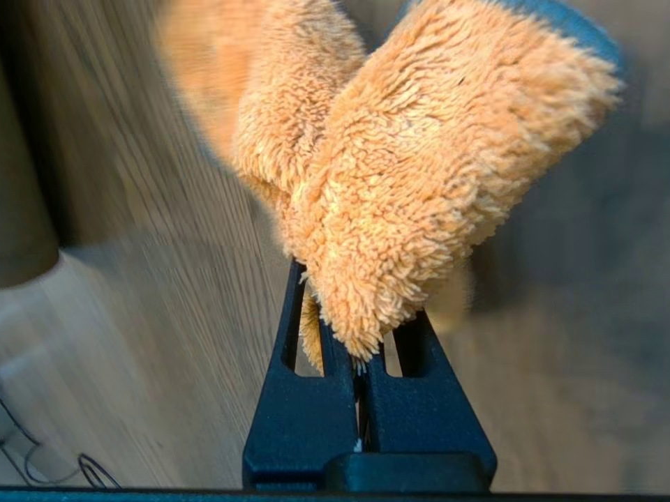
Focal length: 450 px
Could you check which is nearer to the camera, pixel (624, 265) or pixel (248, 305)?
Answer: Pixel (624, 265)
